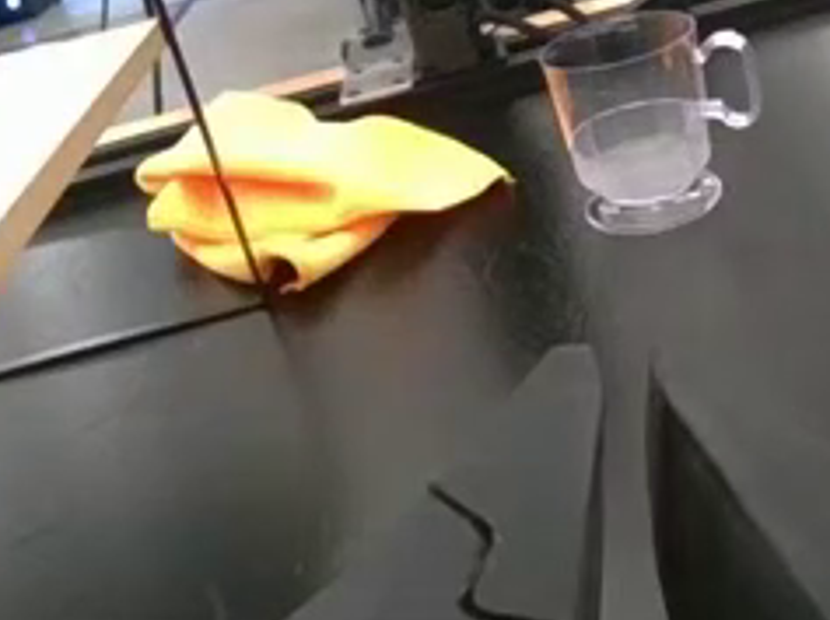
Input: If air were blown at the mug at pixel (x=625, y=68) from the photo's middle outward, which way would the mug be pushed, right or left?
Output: right
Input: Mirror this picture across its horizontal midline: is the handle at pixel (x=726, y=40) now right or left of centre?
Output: right
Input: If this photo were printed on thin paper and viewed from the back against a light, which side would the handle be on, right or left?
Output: left
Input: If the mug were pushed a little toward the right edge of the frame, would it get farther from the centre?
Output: yes
